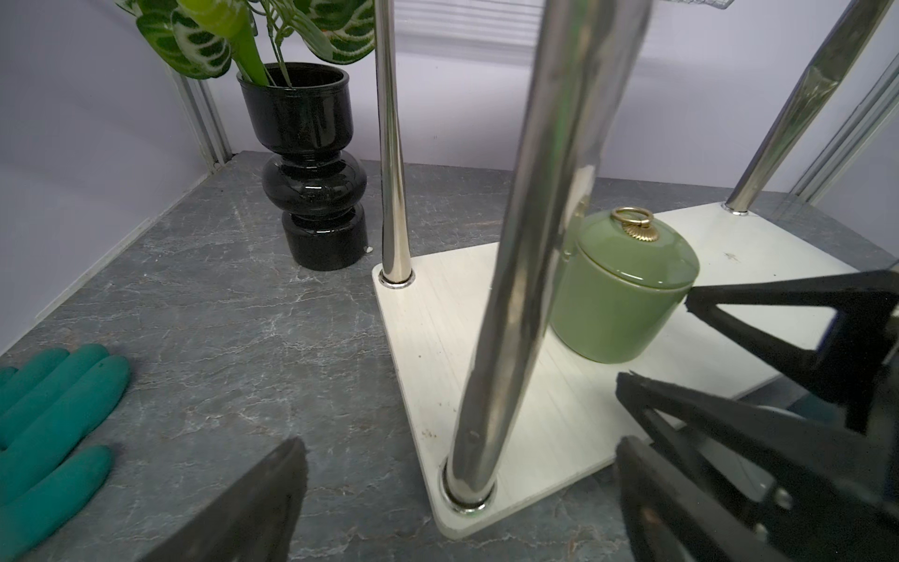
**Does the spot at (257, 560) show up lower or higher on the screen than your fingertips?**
Lower.

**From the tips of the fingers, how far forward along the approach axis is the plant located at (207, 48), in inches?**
6.6in.

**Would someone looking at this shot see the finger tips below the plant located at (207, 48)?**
Yes.

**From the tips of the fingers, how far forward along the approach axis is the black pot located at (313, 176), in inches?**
10.0in.

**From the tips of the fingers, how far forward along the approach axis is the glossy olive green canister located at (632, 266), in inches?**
4.0in.

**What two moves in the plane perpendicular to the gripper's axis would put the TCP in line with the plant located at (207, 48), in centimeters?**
Left by 14.9cm; up by 11.8cm.

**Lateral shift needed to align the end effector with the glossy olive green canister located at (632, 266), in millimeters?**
Right by 102mm.

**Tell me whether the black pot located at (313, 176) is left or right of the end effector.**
Left.

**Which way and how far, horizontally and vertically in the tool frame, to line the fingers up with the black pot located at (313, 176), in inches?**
Left by 5.3in; up by 1.2in.

